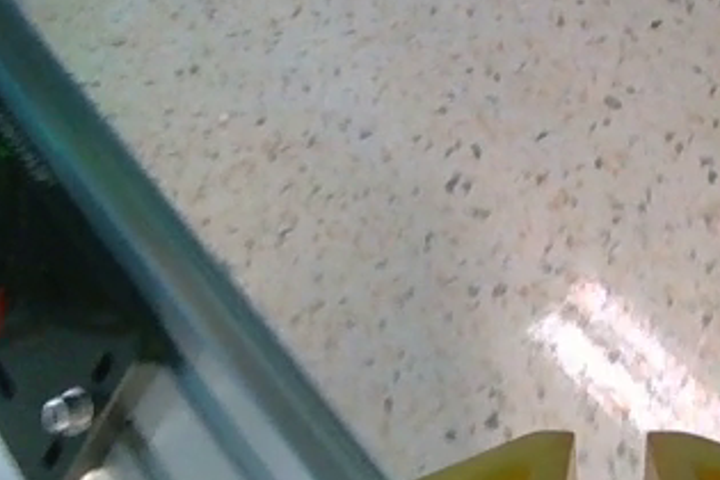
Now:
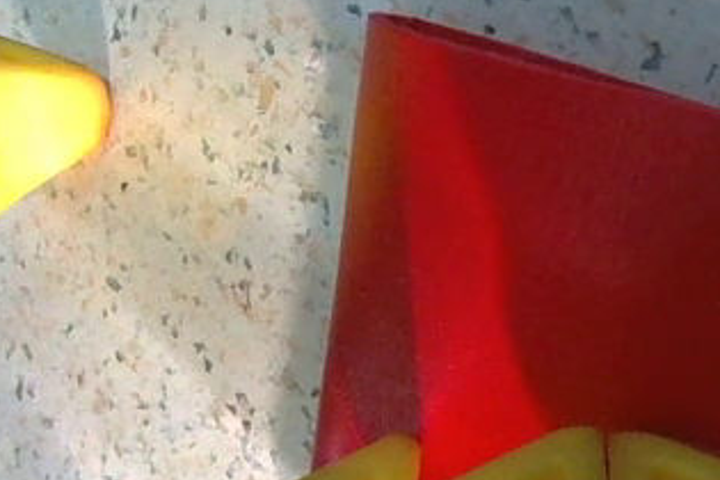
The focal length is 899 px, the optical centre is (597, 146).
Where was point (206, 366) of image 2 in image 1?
[710, 177]
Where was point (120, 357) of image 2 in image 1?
[600, 164]
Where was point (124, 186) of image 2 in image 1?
[655, 24]
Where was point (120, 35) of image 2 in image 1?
out of view
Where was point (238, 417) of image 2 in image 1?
out of view
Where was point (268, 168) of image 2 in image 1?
out of view
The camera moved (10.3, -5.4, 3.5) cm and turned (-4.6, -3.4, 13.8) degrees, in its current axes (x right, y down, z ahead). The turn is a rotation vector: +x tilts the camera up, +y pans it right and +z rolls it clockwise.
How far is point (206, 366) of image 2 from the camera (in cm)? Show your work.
Match in image 1: (710, 177)
Lens distortion: small
Corrected for the turn = (710, 177) rotated by (4.6, 3.4, -13.8) degrees = (760, 71)
Shift in x = 760 - 206 = 554 px
Pixels from centre = 760 - 597 = 163 px
Depth = (focal length * move right - pixels from centre * move ahead) / shift = (899 * 10.3 - 163 * 3.5) / 554 = (9259.7 - 570.5) / 554 = 8689.2 / 554 = 15.7 cm
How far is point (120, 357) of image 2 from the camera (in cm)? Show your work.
Match in image 1: (600, 164)
Lens distortion: small
Corrected for the turn = (600, 164) rotated by (4.6, 3.4, -13.8) degrees = (649, 85)
Shift in x = 649 - 120 = 529 px
Pixels from centre = 649 - 597 = 52 px
Depth = (focal length * move right - pixels from centre * move ahead) / shift = (899 * 10.3 - 52 * 3.5) / 529 = (9259.7 - 182) / 529 = 9077.7 / 529 = 17.2 cm
